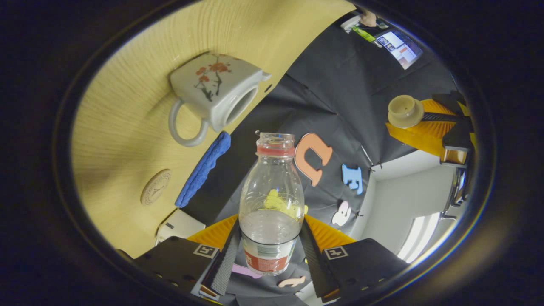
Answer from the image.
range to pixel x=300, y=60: 25.1 inches
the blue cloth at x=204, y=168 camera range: 15.9 inches
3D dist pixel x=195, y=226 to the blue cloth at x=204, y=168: 12.9 inches
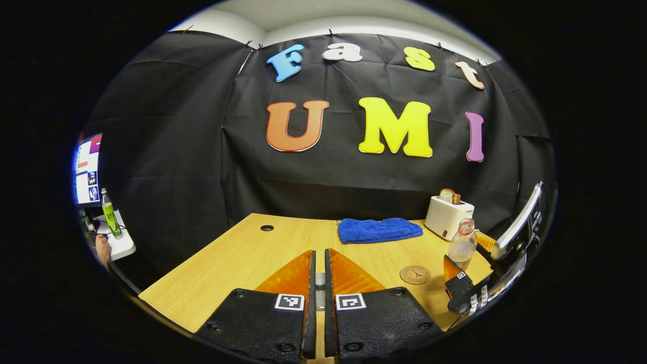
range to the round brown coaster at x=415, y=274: 11.7 inches
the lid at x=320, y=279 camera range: 3.7 inches
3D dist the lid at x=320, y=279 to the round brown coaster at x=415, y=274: 14.2 inches
